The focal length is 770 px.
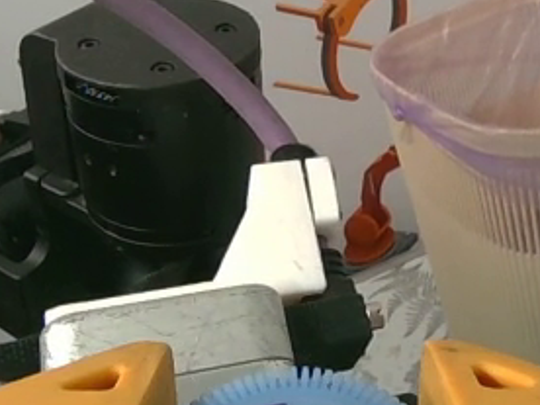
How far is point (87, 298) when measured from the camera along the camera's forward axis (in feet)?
0.851

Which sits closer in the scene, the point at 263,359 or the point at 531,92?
the point at 263,359

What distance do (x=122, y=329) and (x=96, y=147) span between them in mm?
85

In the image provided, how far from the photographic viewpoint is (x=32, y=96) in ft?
0.761

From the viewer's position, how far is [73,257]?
0.255 metres

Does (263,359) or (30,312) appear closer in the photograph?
(263,359)

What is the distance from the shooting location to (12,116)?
31.9cm

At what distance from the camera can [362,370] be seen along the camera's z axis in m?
0.762

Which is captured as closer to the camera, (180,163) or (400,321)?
(180,163)

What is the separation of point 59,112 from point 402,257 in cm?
73.2

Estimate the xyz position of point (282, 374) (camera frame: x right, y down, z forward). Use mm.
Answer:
(1, 18, 85)

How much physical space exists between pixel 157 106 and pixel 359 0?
2.134 ft

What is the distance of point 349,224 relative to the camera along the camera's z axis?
0.930 meters

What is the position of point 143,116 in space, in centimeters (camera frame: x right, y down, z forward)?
(-3.2, -2.2, 19.6)

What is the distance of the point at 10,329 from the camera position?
25.9 centimetres

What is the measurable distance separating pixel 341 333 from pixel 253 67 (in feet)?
0.313

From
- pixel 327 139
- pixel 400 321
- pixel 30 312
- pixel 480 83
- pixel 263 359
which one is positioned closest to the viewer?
pixel 263 359

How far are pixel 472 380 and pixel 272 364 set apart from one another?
5.1cm

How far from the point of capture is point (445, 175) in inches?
21.31

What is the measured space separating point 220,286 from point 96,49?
0.096m

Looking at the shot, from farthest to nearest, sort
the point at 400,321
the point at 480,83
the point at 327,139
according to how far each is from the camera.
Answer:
the point at 327,139 > the point at 400,321 > the point at 480,83

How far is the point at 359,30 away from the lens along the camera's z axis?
32.27 inches

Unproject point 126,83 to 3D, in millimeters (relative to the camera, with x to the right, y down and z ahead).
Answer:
(-36, -30, 193)
